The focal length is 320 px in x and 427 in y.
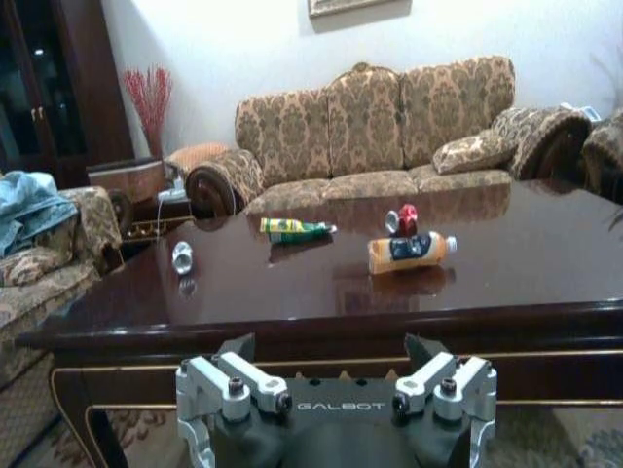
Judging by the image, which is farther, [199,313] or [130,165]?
[130,165]

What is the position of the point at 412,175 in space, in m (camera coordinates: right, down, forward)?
(0.647, -0.320, 2.079)

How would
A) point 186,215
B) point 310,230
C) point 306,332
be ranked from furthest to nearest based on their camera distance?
1. point 186,215
2. point 310,230
3. point 306,332

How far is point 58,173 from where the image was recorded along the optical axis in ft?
8.922

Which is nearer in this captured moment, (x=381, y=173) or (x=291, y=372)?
(x=291, y=372)

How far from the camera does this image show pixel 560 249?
0.805 meters

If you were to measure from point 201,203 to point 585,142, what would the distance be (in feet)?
6.848

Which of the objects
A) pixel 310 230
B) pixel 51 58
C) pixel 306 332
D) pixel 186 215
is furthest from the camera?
pixel 51 58

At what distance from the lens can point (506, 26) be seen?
2323 millimetres

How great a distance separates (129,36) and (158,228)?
1.498 m

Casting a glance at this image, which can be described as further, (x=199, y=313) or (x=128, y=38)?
(x=128, y=38)

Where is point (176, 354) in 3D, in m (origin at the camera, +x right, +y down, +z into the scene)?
(-0.348, 0.216, 0.803)

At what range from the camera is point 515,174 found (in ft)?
5.470

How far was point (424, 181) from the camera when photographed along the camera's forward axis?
1832 millimetres

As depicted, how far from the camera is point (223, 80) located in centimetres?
273.3

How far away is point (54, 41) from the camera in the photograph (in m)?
2.469

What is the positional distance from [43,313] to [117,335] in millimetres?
657

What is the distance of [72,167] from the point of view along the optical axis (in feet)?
8.855

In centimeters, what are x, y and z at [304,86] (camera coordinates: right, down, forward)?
(-8.0, -96.8, 264.3)

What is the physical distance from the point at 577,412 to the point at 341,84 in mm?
1963

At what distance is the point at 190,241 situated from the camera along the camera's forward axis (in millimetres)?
1277

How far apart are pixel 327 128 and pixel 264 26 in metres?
0.879

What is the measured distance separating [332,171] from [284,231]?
1352 mm
